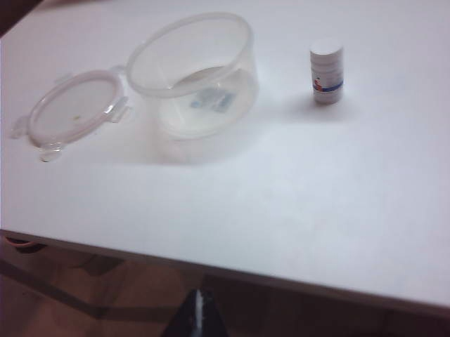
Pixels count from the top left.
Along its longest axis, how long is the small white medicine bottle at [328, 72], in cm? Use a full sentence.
In the real world, the longest dimension of the small white medicine bottle at [328, 72] is about 6.8 cm.
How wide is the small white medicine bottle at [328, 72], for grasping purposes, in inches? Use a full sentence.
Side to side, the width of the small white medicine bottle at [328, 72] is about 1.2 in.
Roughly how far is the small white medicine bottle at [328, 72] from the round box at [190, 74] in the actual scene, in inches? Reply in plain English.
Straight-line distance, the small white medicine bottle at [328, 72] to the round box at [190, 74]: 8.5 in.
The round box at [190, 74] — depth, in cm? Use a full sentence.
The distance from the camera to the round box at [190, 74] is 47.0 cm.
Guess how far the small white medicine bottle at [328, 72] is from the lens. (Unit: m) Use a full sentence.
The depth of the small white medicine bottle at [328, 72] is 0.327 m.
